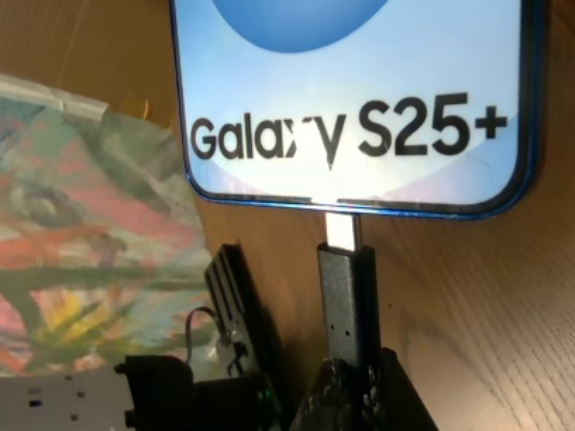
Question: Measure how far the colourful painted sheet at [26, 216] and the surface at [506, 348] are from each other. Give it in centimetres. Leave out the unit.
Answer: 92.4

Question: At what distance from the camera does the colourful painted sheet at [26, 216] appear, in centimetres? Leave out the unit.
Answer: 94.7

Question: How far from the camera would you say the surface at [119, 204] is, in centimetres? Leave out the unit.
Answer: 99.6

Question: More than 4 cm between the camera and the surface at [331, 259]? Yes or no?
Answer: Yes.

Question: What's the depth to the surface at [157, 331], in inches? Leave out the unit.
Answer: 53.5

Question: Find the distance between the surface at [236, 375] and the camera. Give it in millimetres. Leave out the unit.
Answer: 508

